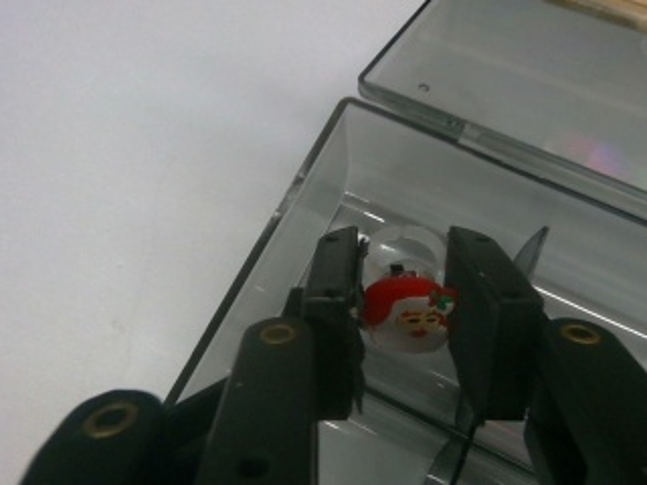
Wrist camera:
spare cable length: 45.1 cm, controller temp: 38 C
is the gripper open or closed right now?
The gripper is partly open, with a gap between its fingers.
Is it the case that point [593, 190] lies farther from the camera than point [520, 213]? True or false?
False
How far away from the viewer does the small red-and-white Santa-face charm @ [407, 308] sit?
That's 8.7cm.
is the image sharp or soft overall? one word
Soft
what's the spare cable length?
The spare cable is 45.1 cm long.
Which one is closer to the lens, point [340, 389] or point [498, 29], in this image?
Point [340, 389], it seems.
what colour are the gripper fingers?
The gripper fingers are black.
